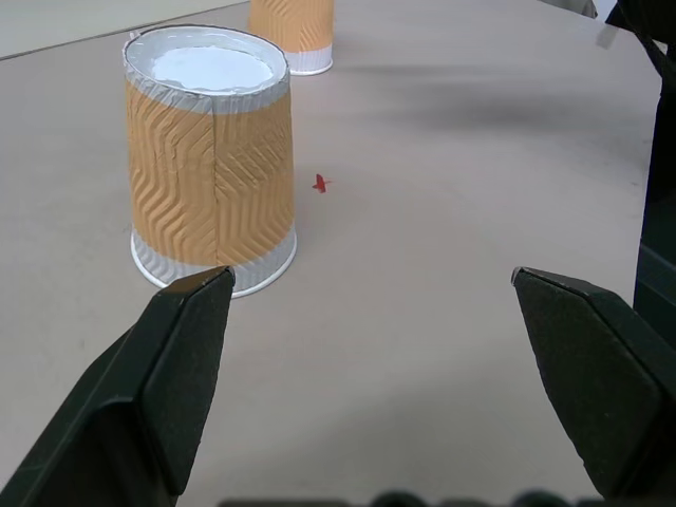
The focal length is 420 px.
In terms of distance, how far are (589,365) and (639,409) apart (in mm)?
12

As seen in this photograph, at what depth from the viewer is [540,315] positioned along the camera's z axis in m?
0.09

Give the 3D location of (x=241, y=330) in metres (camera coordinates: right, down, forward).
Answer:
(-0.041, 0.032, 0.175)

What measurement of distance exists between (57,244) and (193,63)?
11.0 cm

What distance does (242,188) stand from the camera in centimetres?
15.6

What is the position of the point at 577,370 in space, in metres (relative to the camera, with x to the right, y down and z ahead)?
(0.044, 0.022, 0.077)

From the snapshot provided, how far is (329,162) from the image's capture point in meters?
0.27

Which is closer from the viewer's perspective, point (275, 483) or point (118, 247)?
point (275, 483)

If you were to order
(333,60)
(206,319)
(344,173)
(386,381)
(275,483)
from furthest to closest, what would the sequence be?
(333,60) > (344,173) > (386,381) > (275,483) > (206,319)

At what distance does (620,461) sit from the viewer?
0.212 feet

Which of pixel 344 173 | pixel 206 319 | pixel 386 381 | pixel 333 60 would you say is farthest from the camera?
pixel 333 60

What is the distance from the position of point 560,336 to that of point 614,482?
0.086 ft

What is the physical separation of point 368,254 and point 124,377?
0.17 meters

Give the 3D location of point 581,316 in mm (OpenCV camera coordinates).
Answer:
(45, 12, 77)

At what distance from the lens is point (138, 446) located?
0.06 metres

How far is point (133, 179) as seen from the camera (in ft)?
0.52

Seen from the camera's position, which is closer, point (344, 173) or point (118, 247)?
point (118, 247)

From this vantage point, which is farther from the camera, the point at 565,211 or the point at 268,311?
the point at 565,211

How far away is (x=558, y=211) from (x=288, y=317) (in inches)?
7.71

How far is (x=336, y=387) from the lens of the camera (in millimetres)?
164

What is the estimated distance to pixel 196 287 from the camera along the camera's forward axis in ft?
0.27

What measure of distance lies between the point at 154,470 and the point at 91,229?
0.548ft

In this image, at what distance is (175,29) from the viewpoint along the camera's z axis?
0.15 metres
